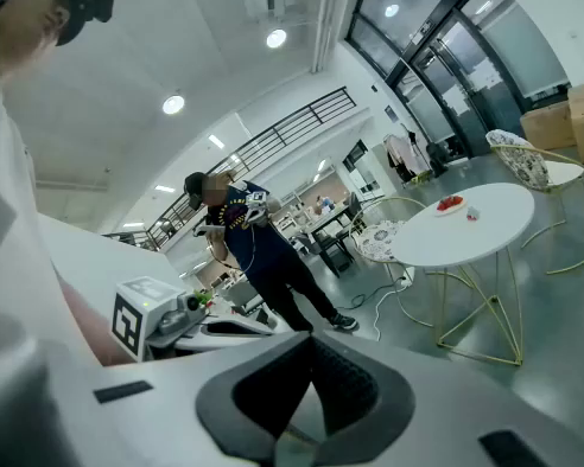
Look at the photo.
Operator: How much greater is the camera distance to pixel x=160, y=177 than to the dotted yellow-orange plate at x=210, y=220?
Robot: I can't find the dotted yellow-orange plate in this picture.
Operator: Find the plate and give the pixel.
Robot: x=449, y=204
